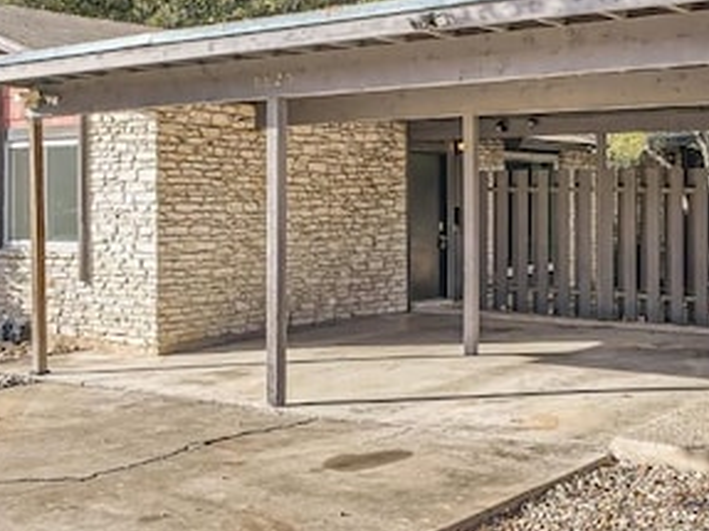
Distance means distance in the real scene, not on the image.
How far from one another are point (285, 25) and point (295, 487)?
121 inches

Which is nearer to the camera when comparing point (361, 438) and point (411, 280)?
point (361, 438)

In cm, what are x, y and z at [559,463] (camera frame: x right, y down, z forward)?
(119, 114, 590)

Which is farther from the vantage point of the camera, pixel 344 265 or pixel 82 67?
pixel 344 265

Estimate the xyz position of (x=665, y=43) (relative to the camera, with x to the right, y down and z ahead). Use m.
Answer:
(1.78, -1.27, 5.61)

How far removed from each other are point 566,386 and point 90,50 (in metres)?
4.67

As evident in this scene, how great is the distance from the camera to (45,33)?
11.9 meters

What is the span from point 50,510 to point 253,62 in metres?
3.69

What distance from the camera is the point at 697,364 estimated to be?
30.0 feet

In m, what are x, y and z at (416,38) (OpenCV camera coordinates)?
(0.41, -1.49, 6.55)

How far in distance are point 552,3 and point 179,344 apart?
6.23 metres

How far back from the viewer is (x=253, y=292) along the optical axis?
444 inches

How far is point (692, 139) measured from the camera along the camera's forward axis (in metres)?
23.5

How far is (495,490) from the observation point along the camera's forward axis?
5.39 m

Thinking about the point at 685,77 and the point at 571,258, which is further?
the point at 571,258

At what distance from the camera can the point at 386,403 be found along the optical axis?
304 inches

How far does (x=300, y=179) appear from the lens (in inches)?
458

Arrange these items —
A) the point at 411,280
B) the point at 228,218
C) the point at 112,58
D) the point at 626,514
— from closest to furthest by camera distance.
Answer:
the point at 626,514, the point at 112,58, the point at 228,218, the point at 411,280

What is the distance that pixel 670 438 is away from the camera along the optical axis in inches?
242

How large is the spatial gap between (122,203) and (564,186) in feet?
17.5

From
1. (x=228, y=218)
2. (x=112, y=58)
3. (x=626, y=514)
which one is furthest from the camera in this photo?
(x=228, y=218)

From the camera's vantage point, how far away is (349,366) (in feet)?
30.9

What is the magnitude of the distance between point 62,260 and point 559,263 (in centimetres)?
582
